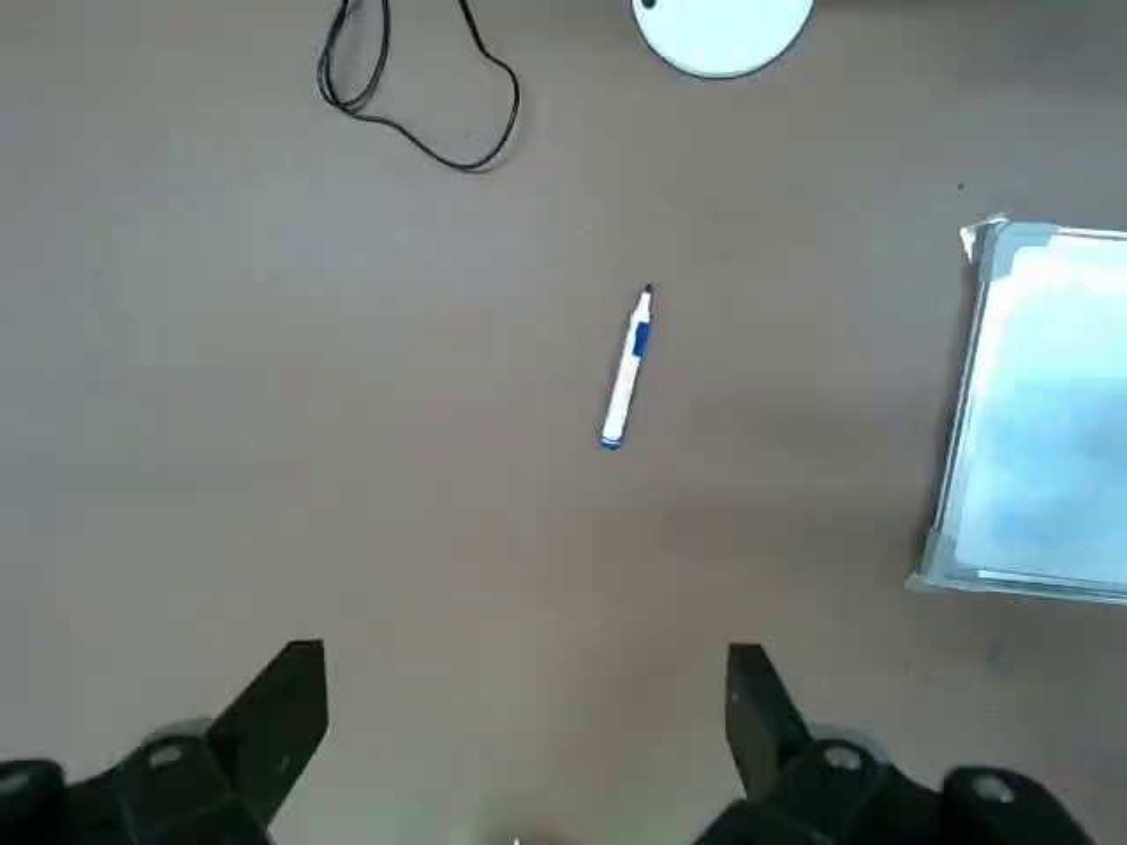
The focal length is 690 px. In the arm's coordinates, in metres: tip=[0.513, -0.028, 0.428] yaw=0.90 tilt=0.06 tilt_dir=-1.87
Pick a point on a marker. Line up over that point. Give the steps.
Marker: pixel (627, 368)
Where the gripper would land: (594, 417)
Error right in the image ≈ 0.028 m
Error up in the image ≈ 0.040 m
Image right, in the arm's axes = (cos(yaw), sin(yaw)) = (cos(0.90), sin(0.90)) = (0.622, 0.783)
Image up, in the arm's axes = (-sin(yaw), cos(yaw)) = (-0.783, 0.622)
Move = error right · image right + error up · image up = 0.028 · (0.622, 0.783) + 0.040 · (-0.783, 0.622) = (-0.014, 0.047) m
Target = tip + move = (0.513, -0.028) + (-0.014, 0.047) = (0.499, 0.019) m
Length of the move = √((-0.014)² + 0.047²) = 0.049 m
Already lined up (within 0.02 m)? 0.049 ≥ 0.02, so no
